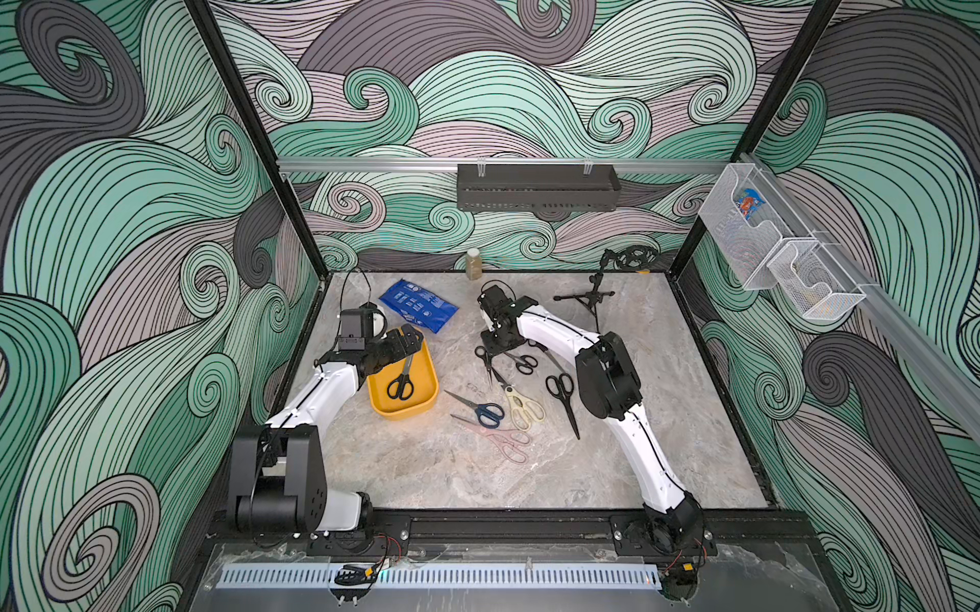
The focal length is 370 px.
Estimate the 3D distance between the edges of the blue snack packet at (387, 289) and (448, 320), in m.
0.222
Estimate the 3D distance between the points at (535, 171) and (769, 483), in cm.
93.2
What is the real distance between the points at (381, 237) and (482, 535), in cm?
85.3
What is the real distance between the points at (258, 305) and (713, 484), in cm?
114.7
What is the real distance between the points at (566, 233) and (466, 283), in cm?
35.6
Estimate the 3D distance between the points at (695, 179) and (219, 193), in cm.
117.7
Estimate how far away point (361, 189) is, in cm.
105.3
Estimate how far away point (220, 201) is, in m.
0.799
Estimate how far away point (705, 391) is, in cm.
96.1
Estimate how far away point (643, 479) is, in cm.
66.0
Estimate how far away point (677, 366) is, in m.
1.009
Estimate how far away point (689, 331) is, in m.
1.088
